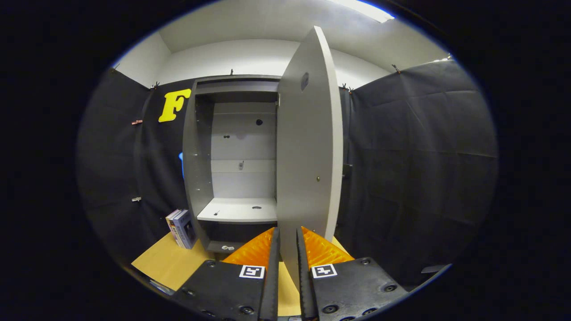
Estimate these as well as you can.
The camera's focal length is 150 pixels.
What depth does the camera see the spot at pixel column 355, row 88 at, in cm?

~108.1 cm

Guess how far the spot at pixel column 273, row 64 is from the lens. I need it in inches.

~37.0 in

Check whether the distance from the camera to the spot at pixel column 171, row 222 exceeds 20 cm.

yep

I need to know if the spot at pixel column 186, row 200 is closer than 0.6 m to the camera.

nope

